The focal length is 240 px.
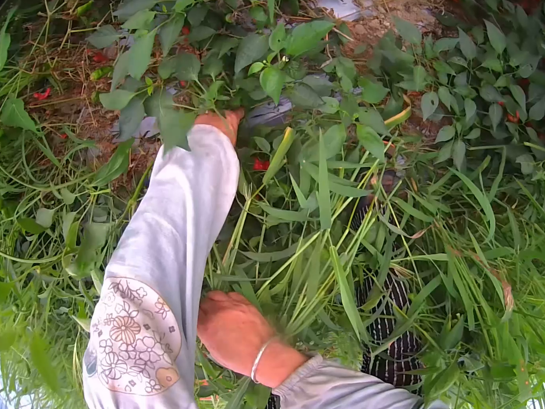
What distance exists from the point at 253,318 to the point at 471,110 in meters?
0.408

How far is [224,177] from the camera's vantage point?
316mm

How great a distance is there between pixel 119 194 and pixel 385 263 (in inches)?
24.50

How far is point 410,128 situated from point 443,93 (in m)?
0.196

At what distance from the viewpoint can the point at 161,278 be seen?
0.577ft

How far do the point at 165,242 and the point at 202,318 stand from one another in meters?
0.103

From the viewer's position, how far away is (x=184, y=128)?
0.245 metres

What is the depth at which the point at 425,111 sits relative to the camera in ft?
0.951

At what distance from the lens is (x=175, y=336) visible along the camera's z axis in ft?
0.513

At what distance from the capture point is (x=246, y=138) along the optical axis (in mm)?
431

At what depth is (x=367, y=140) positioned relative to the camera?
261 mm

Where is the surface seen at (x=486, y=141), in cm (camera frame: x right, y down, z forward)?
(40.2, -12.6, 31.3)

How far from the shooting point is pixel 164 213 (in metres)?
0.216

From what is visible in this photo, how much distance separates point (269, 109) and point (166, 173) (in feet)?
0.874

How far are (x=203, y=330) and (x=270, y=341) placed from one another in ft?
0.246

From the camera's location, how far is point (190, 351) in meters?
0.165

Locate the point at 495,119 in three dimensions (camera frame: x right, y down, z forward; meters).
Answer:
(0.310, -0.127, 0.217)

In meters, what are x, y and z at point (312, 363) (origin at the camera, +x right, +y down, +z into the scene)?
(0.037, 0.171, 0.215)
